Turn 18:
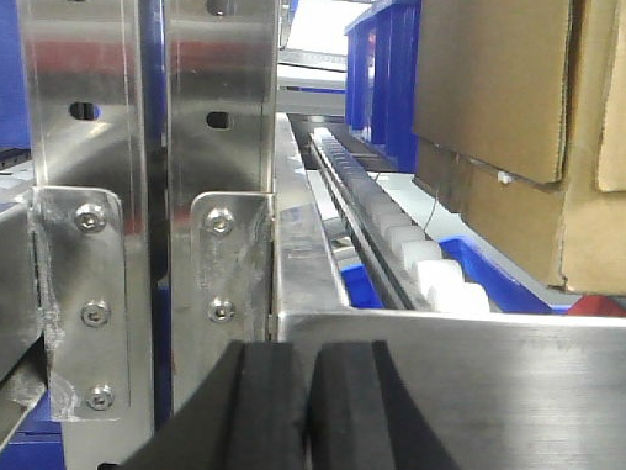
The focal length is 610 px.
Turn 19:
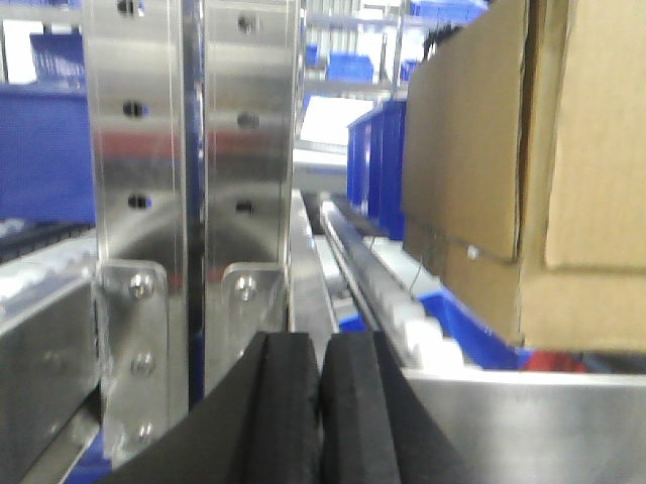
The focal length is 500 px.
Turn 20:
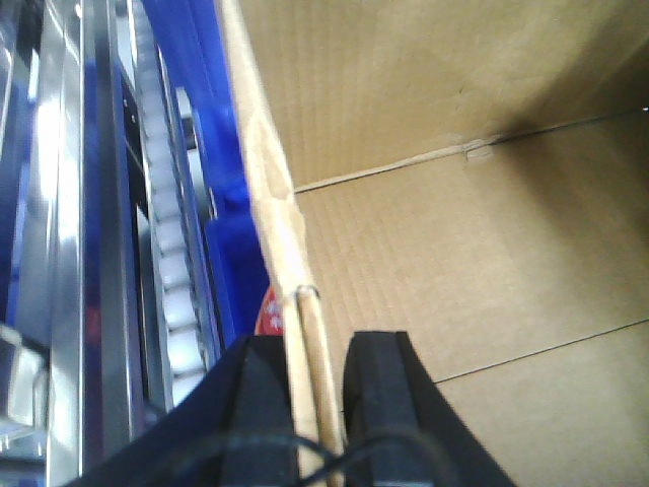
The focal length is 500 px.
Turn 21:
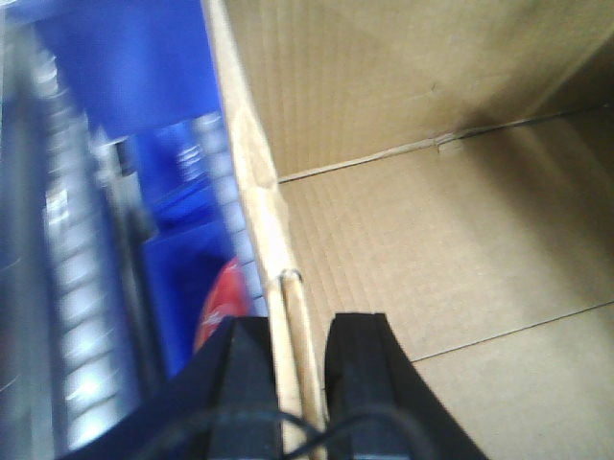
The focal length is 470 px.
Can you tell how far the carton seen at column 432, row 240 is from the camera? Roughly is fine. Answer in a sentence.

The carton seen at column 432, row 240 sits about 0.33 metres away.

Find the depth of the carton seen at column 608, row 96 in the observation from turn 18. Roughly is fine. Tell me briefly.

0.26 metres or so.

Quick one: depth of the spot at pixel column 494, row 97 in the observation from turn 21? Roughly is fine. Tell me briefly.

About 0.33 metres.

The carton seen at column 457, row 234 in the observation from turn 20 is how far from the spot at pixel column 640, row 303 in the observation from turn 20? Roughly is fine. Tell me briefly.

approx 0.12 metres

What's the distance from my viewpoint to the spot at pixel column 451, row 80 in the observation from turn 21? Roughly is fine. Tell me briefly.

Close to 0.31 metres.

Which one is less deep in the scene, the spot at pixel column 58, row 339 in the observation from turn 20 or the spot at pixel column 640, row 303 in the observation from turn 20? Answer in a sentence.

The nearer one is the spot at pixel column 640, row 303 in the observation from turn 20.

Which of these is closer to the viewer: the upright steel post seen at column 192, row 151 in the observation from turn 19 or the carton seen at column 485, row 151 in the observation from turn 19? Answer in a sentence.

That's the upright steel post.

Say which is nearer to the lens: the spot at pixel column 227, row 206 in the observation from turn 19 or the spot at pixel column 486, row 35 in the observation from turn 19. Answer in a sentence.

The spot at pixel column 227, row 206 in the observation from turn 19 is closest.

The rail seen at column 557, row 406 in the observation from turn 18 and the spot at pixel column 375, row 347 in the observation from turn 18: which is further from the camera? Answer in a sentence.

The rail seen at column 557, row 406 in the observation from turn 18 is further away.

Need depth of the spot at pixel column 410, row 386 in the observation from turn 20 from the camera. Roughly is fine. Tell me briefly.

Estimated at 0.09 metres.

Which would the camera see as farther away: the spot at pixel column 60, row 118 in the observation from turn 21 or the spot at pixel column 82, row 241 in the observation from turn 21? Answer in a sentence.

The spot at pixel column 60, row 118 in the observation from turn 21 is farther.

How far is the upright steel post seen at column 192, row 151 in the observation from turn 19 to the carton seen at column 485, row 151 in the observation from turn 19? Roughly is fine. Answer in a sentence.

My estimate is 0.18 metres.

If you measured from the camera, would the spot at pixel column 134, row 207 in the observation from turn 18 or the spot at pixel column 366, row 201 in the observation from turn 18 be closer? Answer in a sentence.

The spot at pixel column 134, row 207 in the observation from turn 18 sits closer.

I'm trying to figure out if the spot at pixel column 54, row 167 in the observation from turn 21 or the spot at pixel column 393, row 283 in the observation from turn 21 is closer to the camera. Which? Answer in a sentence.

It looks like the spot at pixel column 393, row 283 in the observation from turn 21 is nearer.

